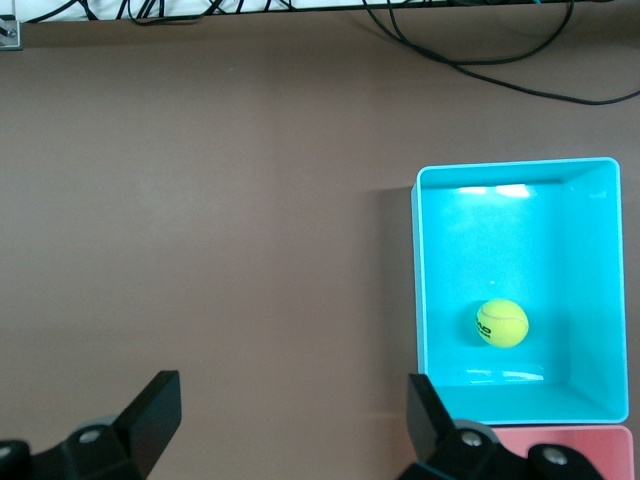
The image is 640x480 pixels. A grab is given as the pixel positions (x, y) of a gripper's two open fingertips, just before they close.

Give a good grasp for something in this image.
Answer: [[484, 349], [513, 294]]

